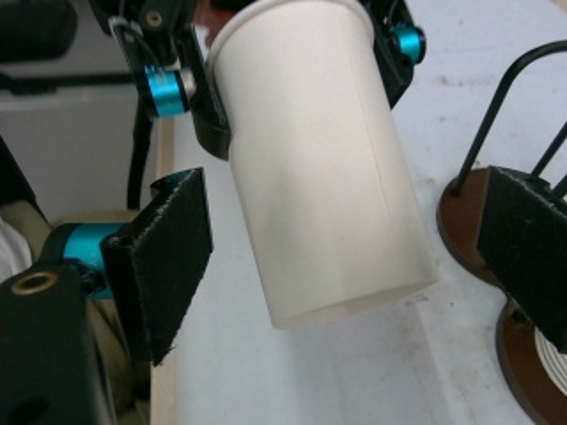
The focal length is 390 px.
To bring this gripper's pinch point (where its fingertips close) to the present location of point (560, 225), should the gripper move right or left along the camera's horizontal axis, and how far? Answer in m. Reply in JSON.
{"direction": "right", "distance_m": 0.035}

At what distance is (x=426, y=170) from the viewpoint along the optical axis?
0.321 metres

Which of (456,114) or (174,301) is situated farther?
(456,114)

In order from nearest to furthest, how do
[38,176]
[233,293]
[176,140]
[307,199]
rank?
[307,199]
[233,293]
[176,140]
[38,176]

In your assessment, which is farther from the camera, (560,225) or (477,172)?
(477,172)

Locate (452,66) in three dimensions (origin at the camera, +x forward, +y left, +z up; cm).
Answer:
(41.1, -18.7, 16.2)

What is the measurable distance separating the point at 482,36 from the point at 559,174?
0.739 ft

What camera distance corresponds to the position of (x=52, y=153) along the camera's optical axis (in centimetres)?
121.5

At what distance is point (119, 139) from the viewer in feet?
4.075

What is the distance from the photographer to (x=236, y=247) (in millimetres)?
282

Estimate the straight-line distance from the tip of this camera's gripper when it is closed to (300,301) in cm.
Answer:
2.3

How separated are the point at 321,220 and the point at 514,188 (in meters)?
0.049

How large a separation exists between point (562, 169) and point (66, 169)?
48.46 inches

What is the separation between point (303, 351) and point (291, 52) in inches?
7.15

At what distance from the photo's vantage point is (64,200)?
3.646ft

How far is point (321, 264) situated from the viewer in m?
0.109

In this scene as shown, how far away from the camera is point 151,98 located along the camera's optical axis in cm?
12.6

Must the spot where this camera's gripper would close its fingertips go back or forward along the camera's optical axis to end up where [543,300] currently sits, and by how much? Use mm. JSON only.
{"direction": "back", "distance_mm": 38}

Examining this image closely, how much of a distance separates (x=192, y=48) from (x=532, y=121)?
0.355 m

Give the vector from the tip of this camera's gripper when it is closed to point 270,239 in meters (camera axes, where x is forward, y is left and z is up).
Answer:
(0.007, 0.021, -0.002)

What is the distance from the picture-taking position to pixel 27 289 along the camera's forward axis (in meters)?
0.065

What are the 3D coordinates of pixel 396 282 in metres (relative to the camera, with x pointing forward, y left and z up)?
(0.107, -0.032, -0.020)

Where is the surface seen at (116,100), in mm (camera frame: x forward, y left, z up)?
(1352, 566, 383)

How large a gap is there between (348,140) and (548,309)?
0.063 meters

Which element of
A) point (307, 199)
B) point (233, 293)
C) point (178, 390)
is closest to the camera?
point (307, 199)

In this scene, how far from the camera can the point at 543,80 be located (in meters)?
0.394

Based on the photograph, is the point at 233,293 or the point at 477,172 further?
the point at 477,172
